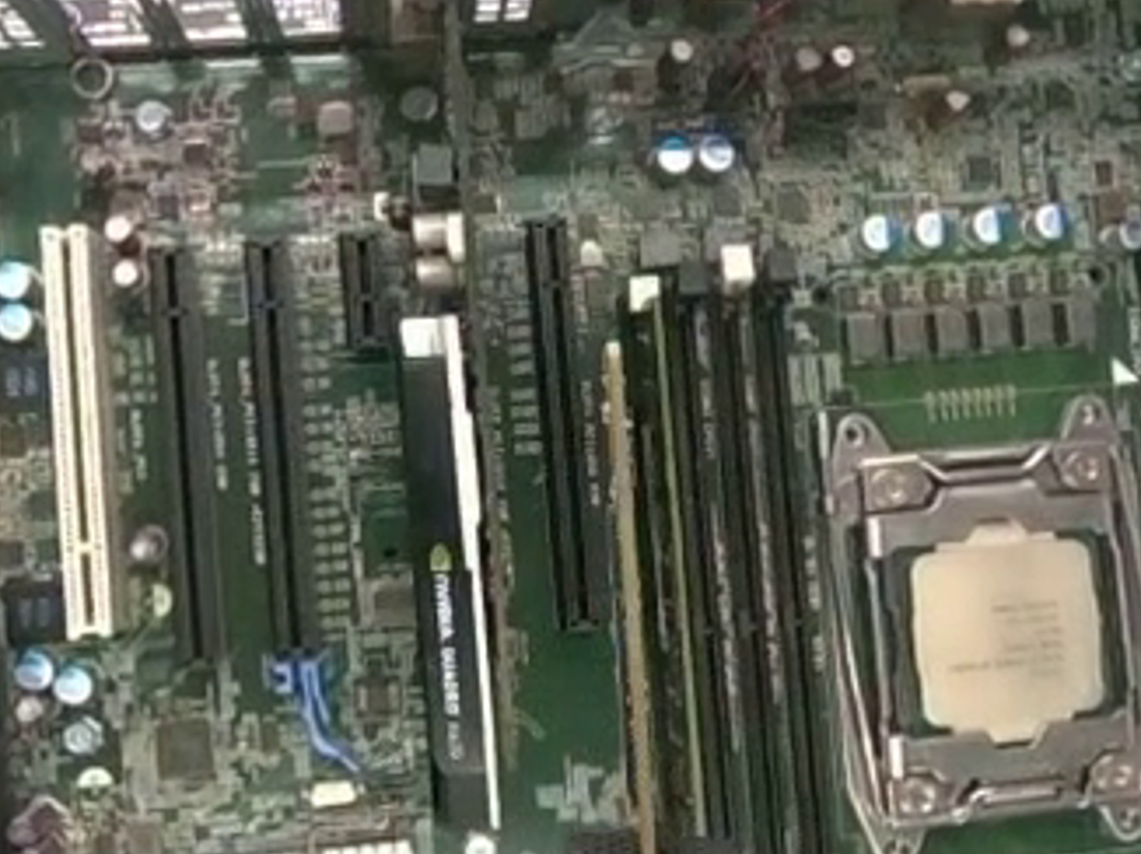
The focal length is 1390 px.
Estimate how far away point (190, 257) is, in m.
0.300
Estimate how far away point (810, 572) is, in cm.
31.3
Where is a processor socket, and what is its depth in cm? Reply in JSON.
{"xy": [995, 624], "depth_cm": 31.0}
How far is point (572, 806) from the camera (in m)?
0.305
